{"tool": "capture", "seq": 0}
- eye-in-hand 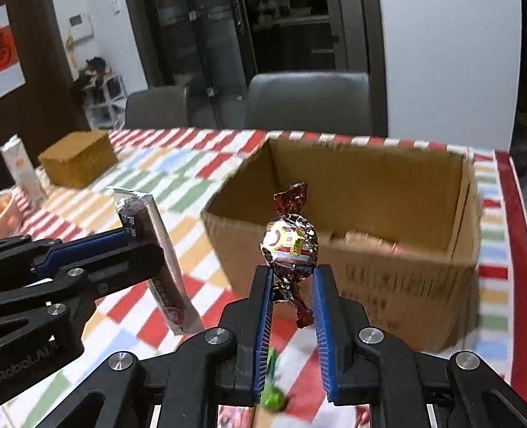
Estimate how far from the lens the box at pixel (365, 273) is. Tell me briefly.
Somewhere near 22.4 centimeters.
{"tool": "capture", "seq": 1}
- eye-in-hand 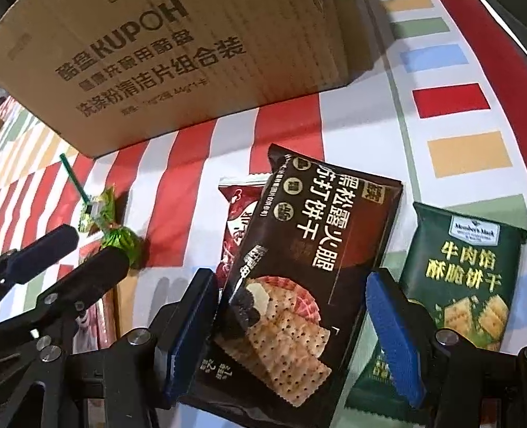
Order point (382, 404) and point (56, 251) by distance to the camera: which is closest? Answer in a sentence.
It's point (382, 404).
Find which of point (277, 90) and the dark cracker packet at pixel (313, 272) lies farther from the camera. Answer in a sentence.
The farther one is point (277, 90).
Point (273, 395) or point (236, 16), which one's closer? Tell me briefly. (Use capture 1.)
Looks like point (273, 395).
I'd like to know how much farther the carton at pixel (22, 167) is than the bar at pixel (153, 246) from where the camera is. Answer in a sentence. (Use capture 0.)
That's about 52.8 centimeters.
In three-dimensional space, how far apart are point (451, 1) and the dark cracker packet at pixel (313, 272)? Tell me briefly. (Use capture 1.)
About 22.5 centimeters, straight-line.
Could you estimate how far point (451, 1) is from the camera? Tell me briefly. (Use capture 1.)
About 17.2 centimeters.
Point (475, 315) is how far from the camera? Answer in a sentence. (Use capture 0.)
The depth is 28.3 centimeters.
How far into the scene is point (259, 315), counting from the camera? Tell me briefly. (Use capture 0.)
Close to 8.8 centimeters.
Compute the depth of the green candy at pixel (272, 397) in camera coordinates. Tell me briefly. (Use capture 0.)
Looks like 26.0 centimeters.
